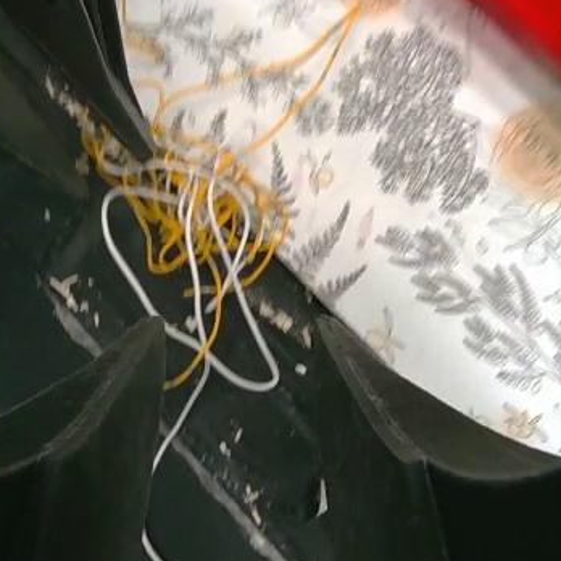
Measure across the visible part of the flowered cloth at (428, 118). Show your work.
Real size ≈ 13.4 cm
Edges: (288, 264), (507, 37)
Size in pixels = √((507 − 288)² + (264 − 37)²) = 315 px
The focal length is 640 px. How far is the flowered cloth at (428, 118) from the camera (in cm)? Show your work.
Distance = focal length × real size ÷ size in pixels = 640 × 13.4 ÷ 315 = 27.2 cm
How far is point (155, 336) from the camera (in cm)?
12.8
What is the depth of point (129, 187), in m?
0.30
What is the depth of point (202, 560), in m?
0.27
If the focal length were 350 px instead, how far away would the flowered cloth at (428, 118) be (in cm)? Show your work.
Distance = focal length × real size ÷ size in pixels = 350 × 13.4 ÷ 315 = 14.9 cm
